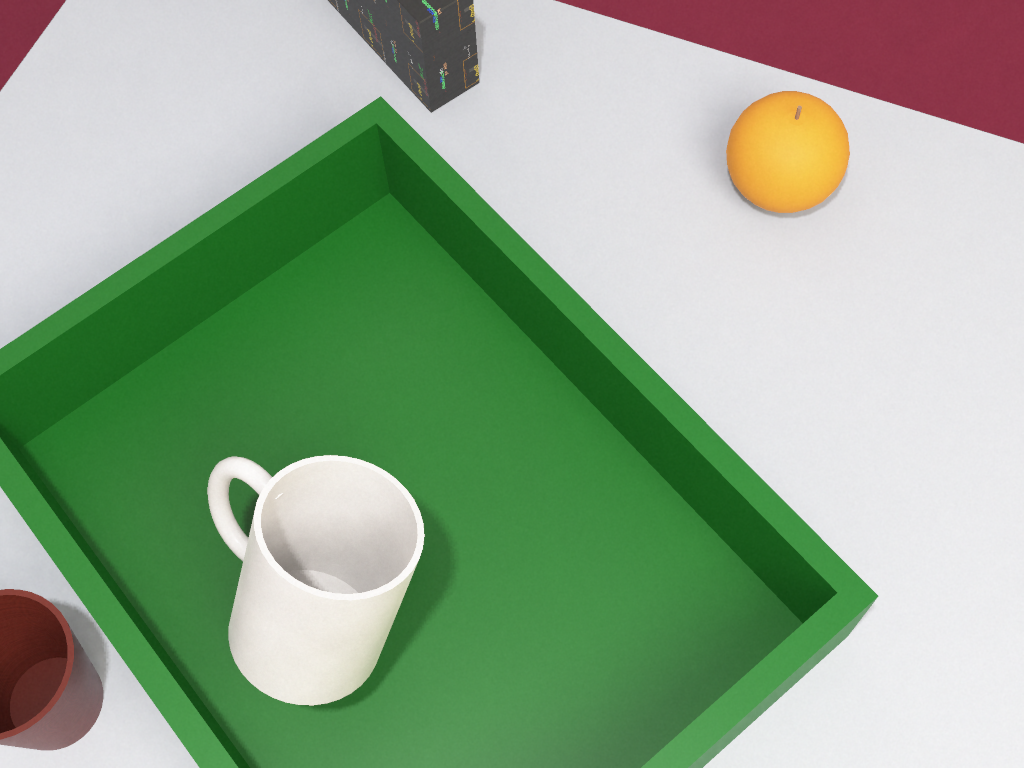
Input: How far away from the viewer does the mug located at (324, 549) sit (cm)? Answer in a sentence.
Output: The camera sees the mug located at (324, 549) at a depth of 65.6 cm.
Input: depth of the cup located at (41, 676)
Use cm. Answer in a sentence.
Output: Relative to the camera, the cup located at (41, 676) sits at a depth of 70.8 cm.
Input: Tell me how far it is between the mug located at (324, 549) and the cup located at (41, 676). Use cm. Answer in a sentence.
Output: The straight-line distance between the mug located at (324, 549) and the cup located at (41, 676) is 18.3 cm.
Input: Please compute the straight-line distance between the spot at (247, 690) and the spot at (746, 607). Use cm. Answer in a sentence.
Output: Between the spot at (247, 690) and the spot at (746, 607), the distance is 27.1 cm.
Input: When you look at this picture and think about how far things are from the camera, which would you say is nearer, the spot at (260, 653) or the spot at (101, 518)? Answer in a sentence.
Output: The spot at (260, 653) and the spot at (101, 518) differ in depth, and the closer of them is the spot at (260, 653).
Input: I'd like the distance from the camera to the spot at (168, 619). Use cm. Answer in a sentence.
Output: The z-distance from the camera to the spot at (168, 619) is 72.1 cm.
